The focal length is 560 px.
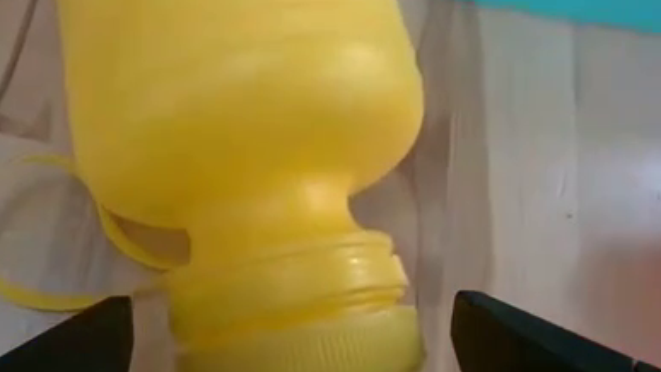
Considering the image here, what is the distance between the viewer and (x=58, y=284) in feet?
0.434

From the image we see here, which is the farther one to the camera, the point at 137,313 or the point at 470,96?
the point at 470,96

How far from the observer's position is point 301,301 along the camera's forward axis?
0.090 meters

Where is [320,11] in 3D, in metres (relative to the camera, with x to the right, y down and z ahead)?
(-0.002, -0.029, 0.097)

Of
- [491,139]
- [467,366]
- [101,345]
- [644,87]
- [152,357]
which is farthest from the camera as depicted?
[644,87]

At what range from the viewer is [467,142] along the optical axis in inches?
7.28

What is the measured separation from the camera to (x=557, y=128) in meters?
0.198

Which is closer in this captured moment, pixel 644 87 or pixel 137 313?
pixel 137 313

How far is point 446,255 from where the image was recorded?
0.555 ft

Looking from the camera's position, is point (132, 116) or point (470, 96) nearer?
point (132, 116)

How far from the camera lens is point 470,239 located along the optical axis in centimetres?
17.3

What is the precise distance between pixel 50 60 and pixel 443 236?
4.93 inches

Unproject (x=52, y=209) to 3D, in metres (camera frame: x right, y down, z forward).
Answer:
(-0.073, 0.006, 0.138)

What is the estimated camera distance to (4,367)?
68 millimetres

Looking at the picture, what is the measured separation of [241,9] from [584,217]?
13.9 cm

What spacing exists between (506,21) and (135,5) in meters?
0.147

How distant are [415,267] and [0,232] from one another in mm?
114

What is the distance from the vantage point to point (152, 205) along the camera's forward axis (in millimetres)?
102

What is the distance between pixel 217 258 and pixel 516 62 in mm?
145

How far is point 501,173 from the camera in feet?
0.606

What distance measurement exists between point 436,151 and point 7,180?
125 millimetres

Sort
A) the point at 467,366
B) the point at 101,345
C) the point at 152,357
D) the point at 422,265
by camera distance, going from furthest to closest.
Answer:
the point at 422,265
the point at 152,357
the point at 467,366
the point at 101,345

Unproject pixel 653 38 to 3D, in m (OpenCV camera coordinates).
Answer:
(0.117, -0.053, 0.226)
